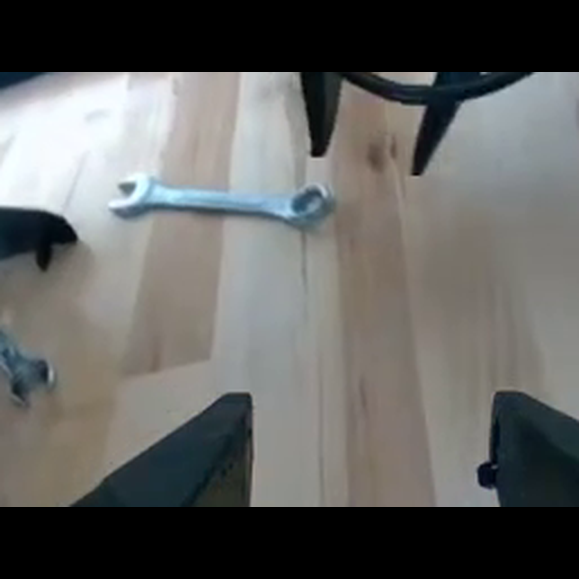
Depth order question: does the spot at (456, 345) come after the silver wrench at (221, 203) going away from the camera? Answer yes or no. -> no
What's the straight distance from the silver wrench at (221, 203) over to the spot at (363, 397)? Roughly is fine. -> 15 cm
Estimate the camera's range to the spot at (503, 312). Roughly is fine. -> 27 cm
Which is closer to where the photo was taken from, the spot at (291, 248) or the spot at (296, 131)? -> the spot at (291, 248)
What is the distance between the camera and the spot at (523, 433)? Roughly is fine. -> 9 cm
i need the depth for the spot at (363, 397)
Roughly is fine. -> 27 cm
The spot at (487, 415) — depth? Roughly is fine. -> 24 cm
